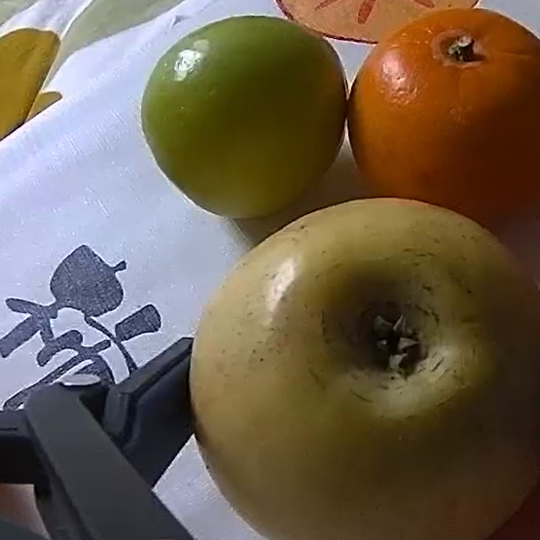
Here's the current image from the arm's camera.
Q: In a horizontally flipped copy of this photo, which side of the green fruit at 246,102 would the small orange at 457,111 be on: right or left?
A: Left.
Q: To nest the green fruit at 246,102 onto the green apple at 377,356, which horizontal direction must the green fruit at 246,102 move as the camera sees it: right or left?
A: Right.
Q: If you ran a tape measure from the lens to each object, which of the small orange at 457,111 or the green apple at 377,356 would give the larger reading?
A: The small orange.
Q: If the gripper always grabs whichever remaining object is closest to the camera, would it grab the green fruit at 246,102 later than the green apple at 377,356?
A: Yes.
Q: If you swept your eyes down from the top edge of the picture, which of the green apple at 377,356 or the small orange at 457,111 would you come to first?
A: The small orange.
